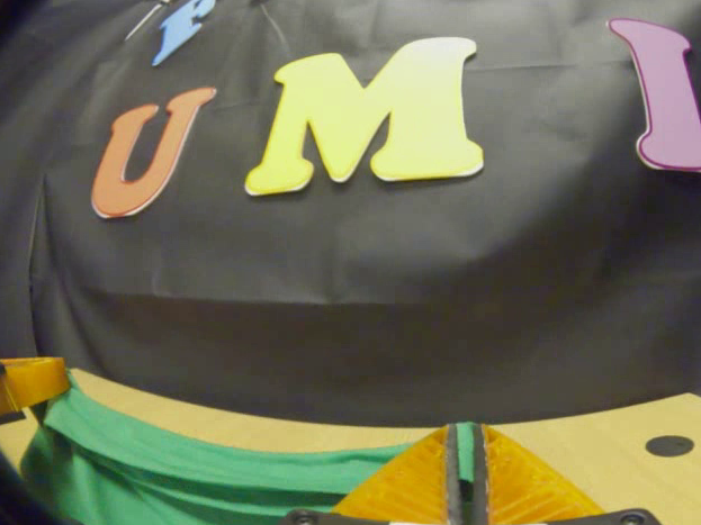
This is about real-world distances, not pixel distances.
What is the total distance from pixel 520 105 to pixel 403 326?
37.5 centimetres

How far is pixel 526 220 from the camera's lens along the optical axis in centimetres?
38.8

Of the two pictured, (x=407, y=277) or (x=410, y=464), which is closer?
(x=410, y=464)

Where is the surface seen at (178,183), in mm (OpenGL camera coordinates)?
(-324, 153, -578)

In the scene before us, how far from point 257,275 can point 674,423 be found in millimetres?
598

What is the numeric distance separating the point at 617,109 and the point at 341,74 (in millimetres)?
435

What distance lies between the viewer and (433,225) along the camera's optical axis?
1.409ft

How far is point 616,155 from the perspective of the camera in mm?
344

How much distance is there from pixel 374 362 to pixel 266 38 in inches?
29.08

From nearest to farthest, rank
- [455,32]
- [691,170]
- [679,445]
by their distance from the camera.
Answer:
[679,445], [691,170], [455,32]

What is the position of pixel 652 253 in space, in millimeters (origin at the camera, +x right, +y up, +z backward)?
(375, 16, -336)

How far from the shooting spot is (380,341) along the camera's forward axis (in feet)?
1.47

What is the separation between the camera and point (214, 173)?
0.56 m

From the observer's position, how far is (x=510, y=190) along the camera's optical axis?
0.40m

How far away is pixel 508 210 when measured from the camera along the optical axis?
0.40m

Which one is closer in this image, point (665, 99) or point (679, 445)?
point (679, 445)

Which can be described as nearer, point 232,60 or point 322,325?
point 322,325

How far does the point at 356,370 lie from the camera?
46.1cm

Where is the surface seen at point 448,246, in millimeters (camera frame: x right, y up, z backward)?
(117, 22, -419)

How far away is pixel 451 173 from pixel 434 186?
2.8cm

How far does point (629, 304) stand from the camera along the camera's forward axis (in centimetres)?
35.2

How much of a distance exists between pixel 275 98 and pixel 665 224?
25.66 inches

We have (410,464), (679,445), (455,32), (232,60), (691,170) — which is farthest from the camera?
(232,60)
